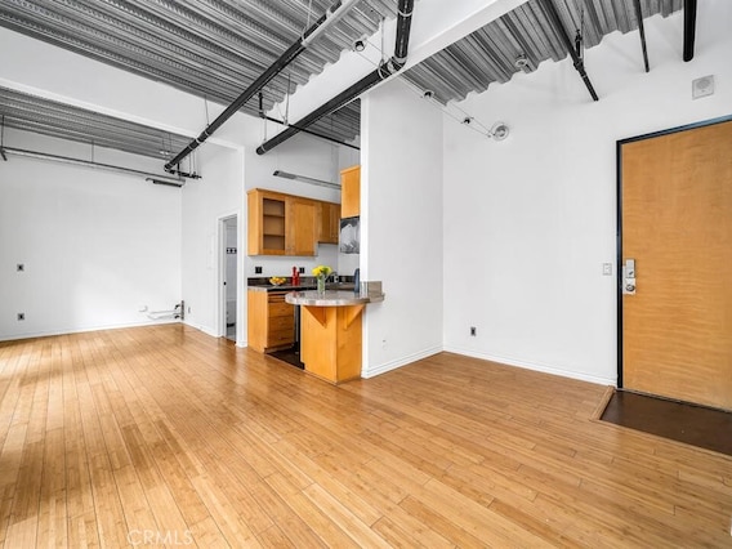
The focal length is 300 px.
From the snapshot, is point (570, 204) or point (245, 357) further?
point (245, 357)

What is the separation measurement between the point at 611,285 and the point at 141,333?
307 inches

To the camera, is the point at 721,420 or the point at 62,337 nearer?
the point at 721,420

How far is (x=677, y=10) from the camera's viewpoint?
2.68 meters

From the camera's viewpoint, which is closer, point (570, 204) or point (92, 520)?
point (92, 520)

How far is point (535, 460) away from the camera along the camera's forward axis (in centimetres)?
199

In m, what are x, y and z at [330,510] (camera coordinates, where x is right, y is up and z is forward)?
(-0.18, -1.27, 1.64)

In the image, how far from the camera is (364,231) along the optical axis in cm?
360

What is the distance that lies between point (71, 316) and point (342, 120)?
20.9 ft

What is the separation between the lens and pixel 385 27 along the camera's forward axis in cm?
293

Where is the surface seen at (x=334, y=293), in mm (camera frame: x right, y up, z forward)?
(-377, -235, 3828)

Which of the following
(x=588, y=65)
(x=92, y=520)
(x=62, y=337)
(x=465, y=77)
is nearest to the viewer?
(x=92, y=520)

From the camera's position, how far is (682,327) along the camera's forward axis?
273 cm

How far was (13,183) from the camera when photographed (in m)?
5.68

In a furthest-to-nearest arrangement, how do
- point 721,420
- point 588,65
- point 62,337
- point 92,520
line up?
1. point 62,337
2. point 588,65
3. point 721,420
4. point 92,520

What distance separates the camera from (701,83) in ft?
8.61

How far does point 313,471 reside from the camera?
1968 mm

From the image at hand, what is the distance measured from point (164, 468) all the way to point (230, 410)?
82 centimetres

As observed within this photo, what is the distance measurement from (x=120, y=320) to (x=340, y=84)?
6.61 metres

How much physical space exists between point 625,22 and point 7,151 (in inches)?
344

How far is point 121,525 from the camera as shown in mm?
1599

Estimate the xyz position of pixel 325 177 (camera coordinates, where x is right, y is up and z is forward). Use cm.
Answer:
(-79, 197, 616)

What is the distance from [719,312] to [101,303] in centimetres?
941
